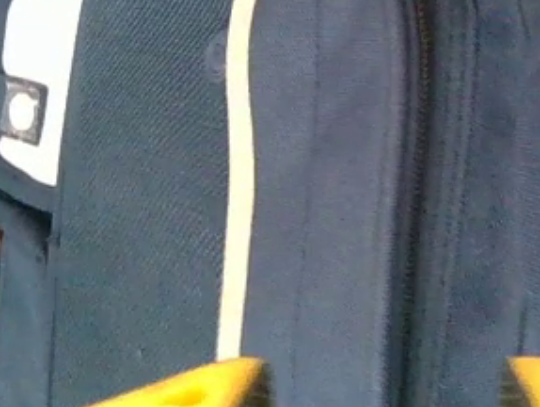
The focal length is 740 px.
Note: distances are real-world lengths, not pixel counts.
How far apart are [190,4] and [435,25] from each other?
3.27 inches

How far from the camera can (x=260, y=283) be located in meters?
0.207

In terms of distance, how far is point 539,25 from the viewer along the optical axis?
0.146m

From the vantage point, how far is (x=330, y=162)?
0.184m

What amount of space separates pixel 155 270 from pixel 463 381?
0.109m

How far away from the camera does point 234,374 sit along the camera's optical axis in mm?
89

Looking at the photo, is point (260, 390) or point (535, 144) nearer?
point (260, 390)

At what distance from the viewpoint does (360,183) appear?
6.97 inches

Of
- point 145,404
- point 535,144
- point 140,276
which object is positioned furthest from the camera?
point 140,276

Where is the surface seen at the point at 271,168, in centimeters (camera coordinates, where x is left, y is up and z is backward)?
(-0.1, 0.9, -20.0)

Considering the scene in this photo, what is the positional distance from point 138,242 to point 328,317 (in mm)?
84

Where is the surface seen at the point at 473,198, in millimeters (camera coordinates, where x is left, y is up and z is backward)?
(-46, 1, -166)

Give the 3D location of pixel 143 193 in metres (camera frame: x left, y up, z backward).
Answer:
(0.039, 0.004, -0.243)

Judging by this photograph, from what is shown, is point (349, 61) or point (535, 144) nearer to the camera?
point (535, 144)

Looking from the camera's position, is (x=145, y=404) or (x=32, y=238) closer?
(x=145, y=404)

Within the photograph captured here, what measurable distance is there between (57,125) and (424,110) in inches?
6.77

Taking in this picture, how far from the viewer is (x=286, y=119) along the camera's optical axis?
0.638 feet

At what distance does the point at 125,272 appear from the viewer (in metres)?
0.254

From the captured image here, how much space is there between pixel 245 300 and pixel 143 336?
53mm

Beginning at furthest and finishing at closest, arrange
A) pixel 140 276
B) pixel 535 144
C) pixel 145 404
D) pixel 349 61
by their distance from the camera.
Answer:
pixel 140 276 → pixel 349 61 → pixel 535 144 → pixel 145 404

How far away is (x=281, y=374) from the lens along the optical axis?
20.2 centimetres

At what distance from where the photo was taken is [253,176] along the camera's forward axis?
0.677 feet

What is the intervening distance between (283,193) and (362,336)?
4.3 centimetres
